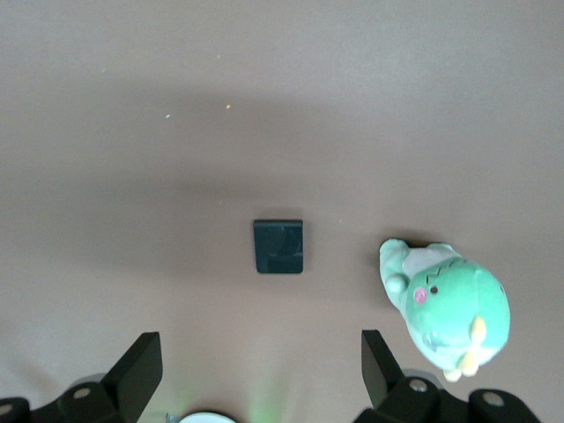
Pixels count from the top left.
**Question:** Work out which of the phone and the toy is closer to the camera.
**Answer:** toy

**Question:** Would you mind estimating how wide the phone is in meters? Digits only.
**Answer:** 0.070

